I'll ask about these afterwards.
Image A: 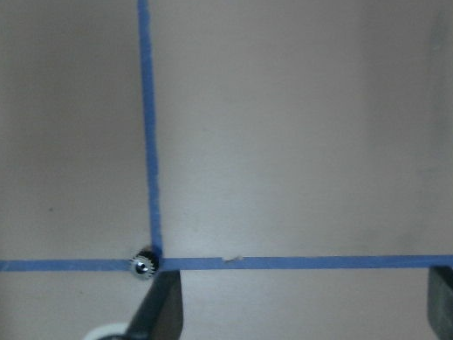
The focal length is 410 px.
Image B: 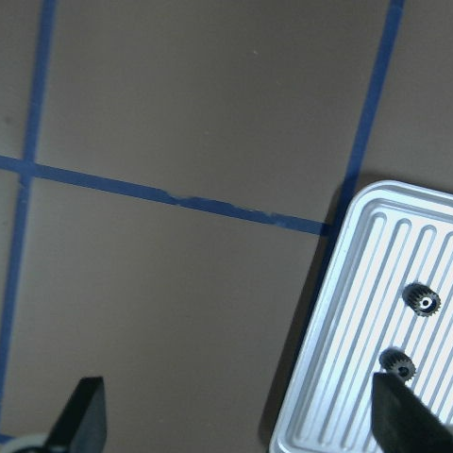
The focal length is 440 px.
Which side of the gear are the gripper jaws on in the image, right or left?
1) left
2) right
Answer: 1
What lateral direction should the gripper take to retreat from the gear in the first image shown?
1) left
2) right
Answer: 2
